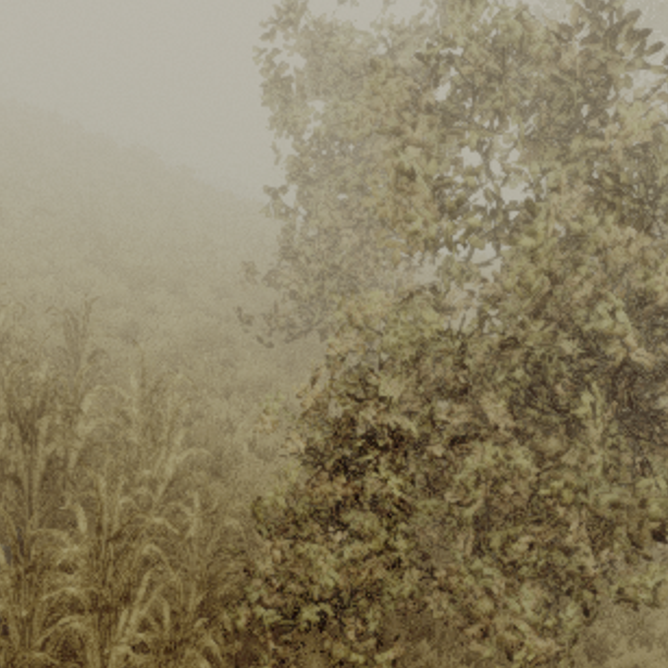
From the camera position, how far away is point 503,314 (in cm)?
585

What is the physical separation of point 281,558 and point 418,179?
9.41 feet

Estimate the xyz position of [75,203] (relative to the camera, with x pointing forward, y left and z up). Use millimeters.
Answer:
(16000, 6075, 2998)

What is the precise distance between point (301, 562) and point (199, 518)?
46.0 inches

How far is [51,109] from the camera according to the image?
104 ft

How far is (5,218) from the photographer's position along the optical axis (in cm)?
1411

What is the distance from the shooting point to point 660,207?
5.56m

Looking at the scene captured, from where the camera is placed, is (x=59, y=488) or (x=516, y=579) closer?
(x=516, y=579)

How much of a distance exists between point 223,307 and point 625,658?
812cm

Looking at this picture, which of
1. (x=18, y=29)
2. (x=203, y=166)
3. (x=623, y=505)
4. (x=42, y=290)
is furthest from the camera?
(x=18, y=29)

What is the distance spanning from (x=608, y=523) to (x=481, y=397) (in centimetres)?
144

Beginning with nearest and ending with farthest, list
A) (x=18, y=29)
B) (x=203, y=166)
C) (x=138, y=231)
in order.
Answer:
(x=138, y=231), (x=203, y=166), (x=18, y=29)

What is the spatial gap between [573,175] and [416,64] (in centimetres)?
280

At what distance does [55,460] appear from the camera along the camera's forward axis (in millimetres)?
6102

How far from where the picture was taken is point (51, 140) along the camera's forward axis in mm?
23193

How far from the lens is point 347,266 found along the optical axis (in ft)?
29.9

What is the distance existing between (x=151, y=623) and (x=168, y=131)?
3359 centimetres

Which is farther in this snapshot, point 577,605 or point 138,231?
point 138,231

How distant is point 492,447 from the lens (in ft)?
17.6

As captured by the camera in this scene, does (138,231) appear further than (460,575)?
Yes

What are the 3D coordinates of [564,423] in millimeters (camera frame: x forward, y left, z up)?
(5638, -1763, -723)
